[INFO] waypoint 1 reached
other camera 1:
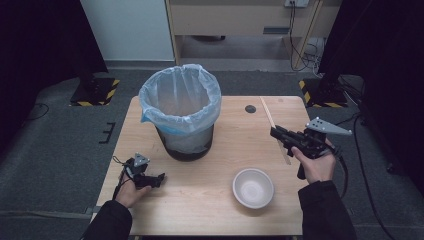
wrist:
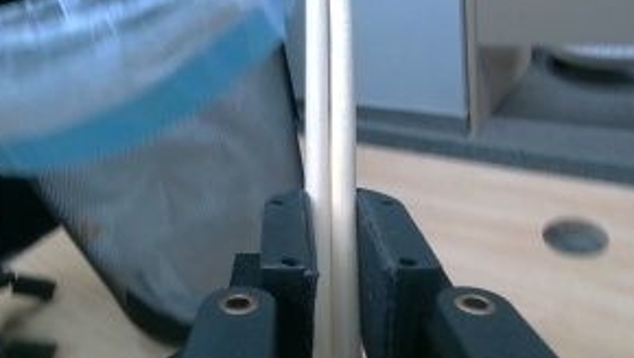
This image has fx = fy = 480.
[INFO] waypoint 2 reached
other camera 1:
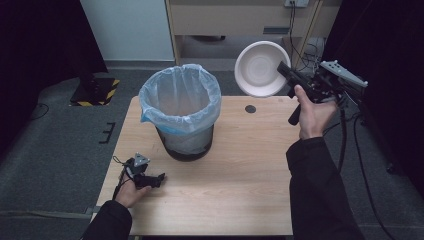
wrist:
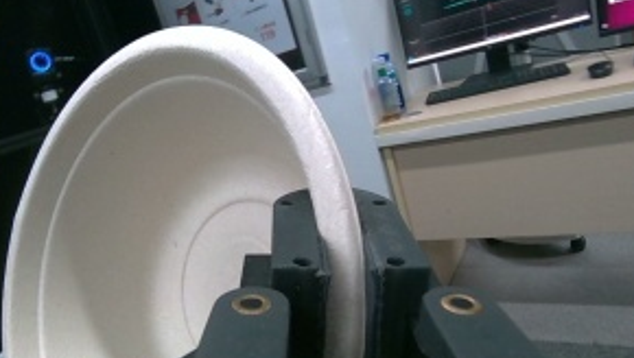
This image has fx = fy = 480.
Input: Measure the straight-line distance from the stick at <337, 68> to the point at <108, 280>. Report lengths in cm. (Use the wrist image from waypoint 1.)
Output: around 32.2 centimetres
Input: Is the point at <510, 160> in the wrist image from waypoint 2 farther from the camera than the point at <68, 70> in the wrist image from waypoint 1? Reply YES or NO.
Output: YES
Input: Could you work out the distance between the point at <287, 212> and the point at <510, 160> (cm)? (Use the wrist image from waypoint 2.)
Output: around 141.9 centimetres
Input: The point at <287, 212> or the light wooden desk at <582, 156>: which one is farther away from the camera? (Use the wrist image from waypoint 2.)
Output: the light wooden desk at <582, 156>
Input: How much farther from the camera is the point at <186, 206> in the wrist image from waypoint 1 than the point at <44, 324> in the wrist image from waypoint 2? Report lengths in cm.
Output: 15.4 centimetres
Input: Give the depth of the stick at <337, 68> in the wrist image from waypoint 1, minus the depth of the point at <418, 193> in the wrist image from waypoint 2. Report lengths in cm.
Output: -144.6 centimetres
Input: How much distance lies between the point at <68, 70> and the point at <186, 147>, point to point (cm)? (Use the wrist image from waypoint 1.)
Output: around 9.7 centimetres
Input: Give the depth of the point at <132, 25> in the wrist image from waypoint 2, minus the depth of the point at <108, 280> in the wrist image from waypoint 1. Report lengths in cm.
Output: 122.1 centimetres
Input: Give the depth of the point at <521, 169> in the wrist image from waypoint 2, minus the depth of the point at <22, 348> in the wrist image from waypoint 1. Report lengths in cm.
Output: 99.5 centimetres
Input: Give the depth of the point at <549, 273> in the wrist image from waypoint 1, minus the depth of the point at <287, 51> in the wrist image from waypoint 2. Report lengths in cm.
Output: -115.5 centimetres
